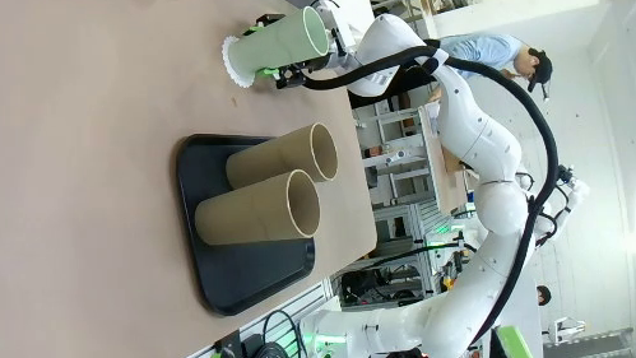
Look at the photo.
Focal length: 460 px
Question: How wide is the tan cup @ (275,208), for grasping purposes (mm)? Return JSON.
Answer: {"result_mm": 73}

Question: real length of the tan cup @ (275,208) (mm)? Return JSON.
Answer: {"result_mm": 171}

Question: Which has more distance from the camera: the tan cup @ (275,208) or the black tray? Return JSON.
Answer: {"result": "black tray"}

